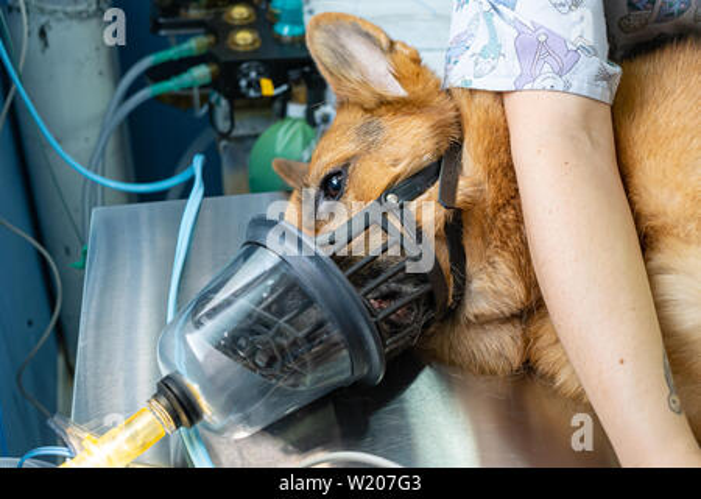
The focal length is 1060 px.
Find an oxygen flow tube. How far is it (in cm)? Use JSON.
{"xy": [142, 428], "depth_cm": 70.5}
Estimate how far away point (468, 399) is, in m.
0.777
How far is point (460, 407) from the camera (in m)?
0.771
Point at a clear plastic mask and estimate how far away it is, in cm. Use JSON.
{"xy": [256, 345], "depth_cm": 71.4}
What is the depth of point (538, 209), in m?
0.699
